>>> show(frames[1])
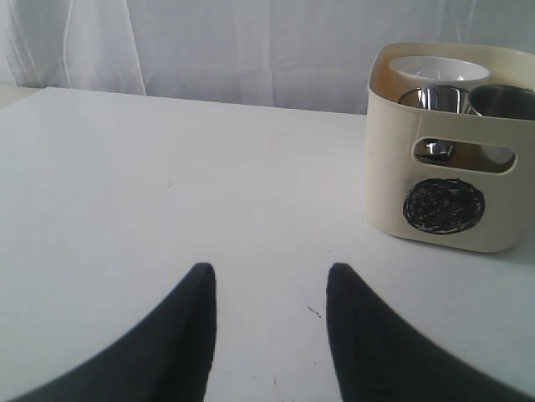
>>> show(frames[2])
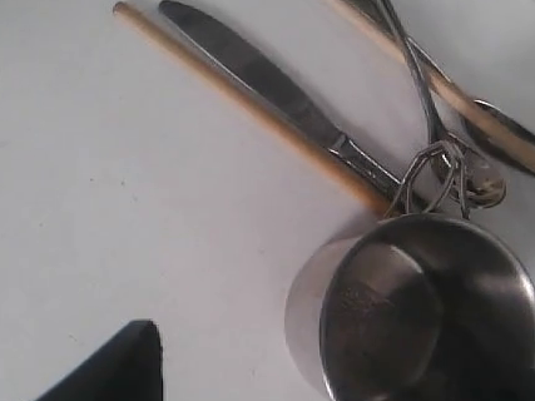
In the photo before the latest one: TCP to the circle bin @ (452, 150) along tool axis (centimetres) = 36
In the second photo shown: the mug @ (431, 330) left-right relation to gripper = right
